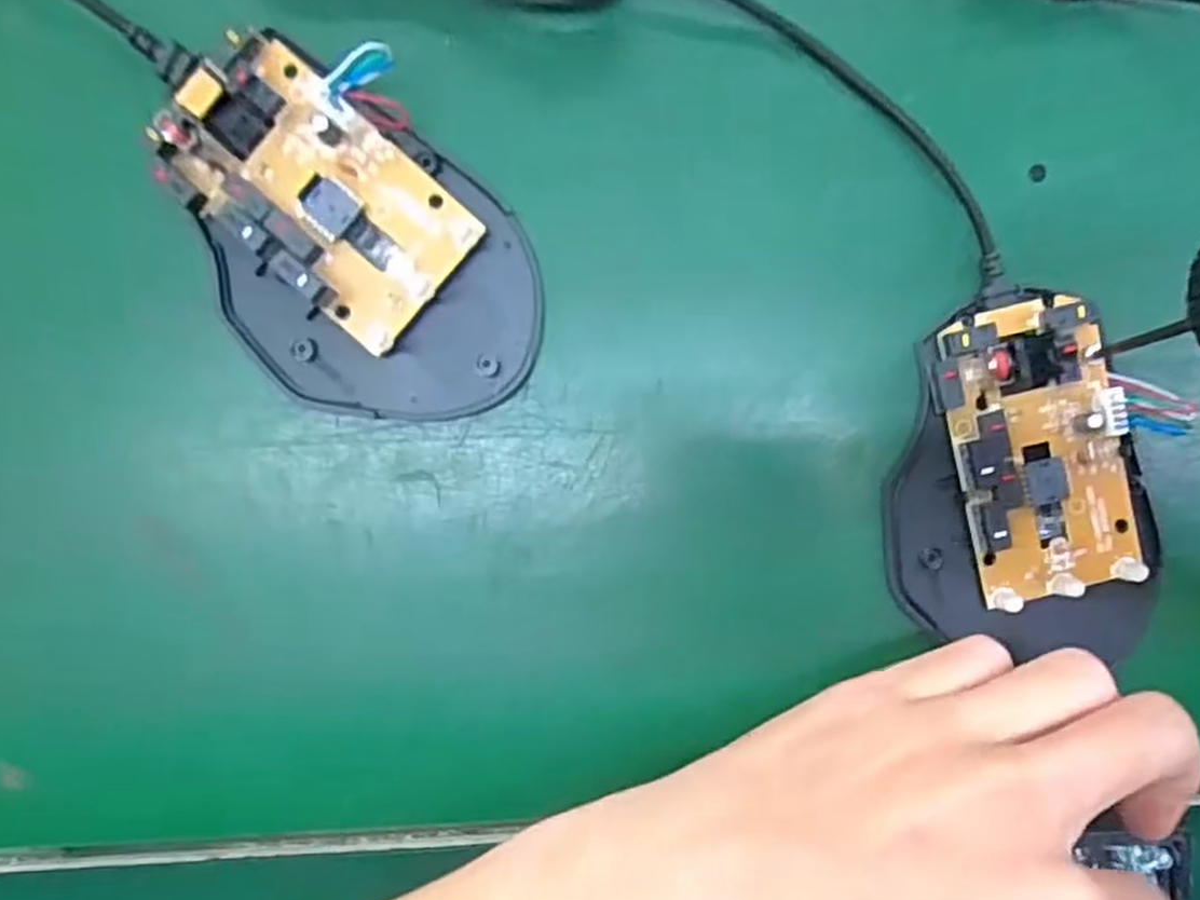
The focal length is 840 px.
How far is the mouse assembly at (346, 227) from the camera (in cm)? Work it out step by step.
Edges: (177, 77), (504, 403)
Real size ≈ 11.7 cm
Size in pixels = √((504 - 177)² + (403 - 77)²) = 462 px
Depth = focal length · real size / size in pixels = 840 · 11.7 / 462 = 21.3 cm
